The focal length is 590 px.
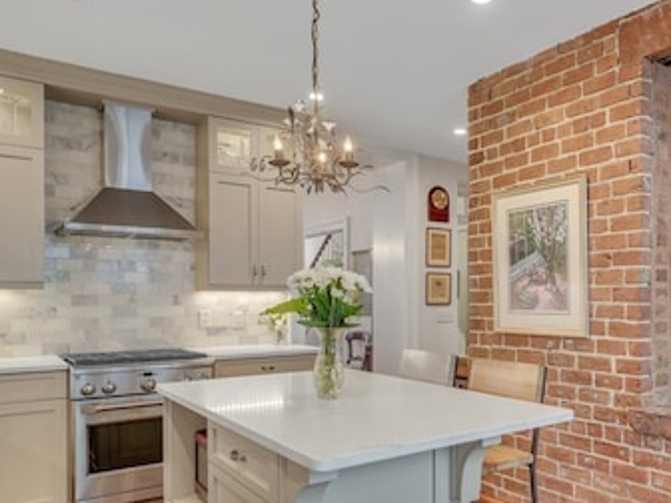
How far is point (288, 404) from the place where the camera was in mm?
2030

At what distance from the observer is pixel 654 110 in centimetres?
260

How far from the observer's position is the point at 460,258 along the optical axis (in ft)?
20.4

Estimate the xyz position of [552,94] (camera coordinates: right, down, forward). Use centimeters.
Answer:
(116, -83, 307)

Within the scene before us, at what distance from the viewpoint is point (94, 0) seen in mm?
3034

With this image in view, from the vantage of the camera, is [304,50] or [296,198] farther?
[296,198]

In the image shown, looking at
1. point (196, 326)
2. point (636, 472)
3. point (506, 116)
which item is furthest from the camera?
point (196, 326)

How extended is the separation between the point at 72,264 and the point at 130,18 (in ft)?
5.58

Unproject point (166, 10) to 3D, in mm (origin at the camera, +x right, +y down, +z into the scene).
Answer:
(-738, -1100, 3072)

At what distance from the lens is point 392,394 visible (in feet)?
7.16

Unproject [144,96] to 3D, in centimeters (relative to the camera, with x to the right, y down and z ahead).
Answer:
(-114, -95, 414)

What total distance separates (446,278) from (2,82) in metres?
3.52

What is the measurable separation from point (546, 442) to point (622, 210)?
1.30 metres

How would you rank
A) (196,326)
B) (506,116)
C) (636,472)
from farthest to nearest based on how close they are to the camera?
(196,326)
(506,116)
(636,472)

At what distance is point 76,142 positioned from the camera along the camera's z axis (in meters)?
4.26

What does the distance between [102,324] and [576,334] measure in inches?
119

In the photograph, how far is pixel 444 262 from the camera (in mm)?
5519

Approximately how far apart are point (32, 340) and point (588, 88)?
356 cm

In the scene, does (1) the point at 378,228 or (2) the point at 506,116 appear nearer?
(2) the point at 506,116

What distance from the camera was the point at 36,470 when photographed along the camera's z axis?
3485 millimetres

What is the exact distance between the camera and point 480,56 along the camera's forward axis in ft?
10.8

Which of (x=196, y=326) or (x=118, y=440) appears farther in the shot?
(x=196, y=326)

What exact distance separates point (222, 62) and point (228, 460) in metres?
2.50
